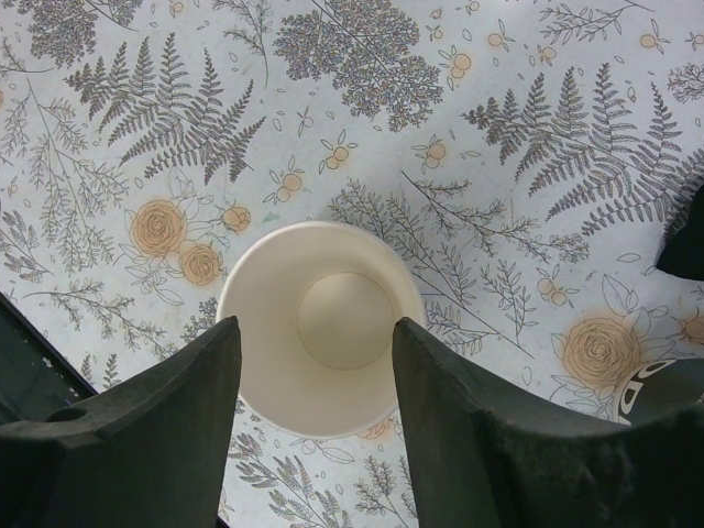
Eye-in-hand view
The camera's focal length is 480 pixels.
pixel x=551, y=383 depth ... 11.3 inches
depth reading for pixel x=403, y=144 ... 12.1 inches
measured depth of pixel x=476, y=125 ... 12.0 inches
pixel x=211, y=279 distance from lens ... 12.3 inches
